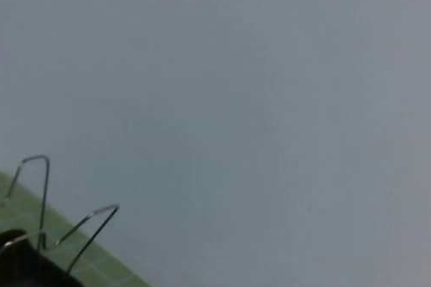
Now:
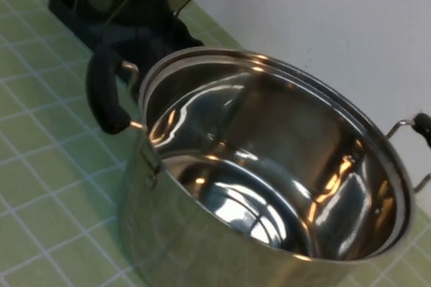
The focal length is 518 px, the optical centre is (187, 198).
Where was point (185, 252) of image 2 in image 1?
out of view
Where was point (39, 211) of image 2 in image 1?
out of view
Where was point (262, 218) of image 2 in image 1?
out of view
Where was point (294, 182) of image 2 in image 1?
out of view
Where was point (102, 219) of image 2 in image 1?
out of view
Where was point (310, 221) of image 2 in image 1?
out of view
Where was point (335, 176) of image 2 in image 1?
out of view
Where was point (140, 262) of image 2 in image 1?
out of view
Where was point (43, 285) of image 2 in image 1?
out of view
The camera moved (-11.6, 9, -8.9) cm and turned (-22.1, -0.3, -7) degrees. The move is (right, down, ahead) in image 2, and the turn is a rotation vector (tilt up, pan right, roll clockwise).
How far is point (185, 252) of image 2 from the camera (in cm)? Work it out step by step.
In image 1: out of view, so can't triangulate
Estimated depth ≈ 37.2 cm
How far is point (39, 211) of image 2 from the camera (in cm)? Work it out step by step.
In image 1: out of view, so can't triangulate
Estimated depth ≈ 44.5 cm
